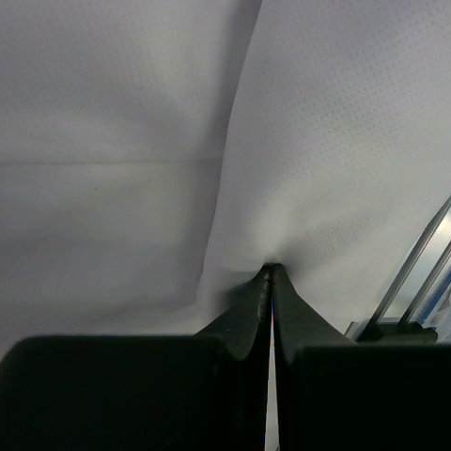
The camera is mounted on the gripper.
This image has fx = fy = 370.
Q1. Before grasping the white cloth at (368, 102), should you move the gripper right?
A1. yes

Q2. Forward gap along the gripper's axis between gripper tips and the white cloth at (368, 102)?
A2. Still 1.0 centimetres.

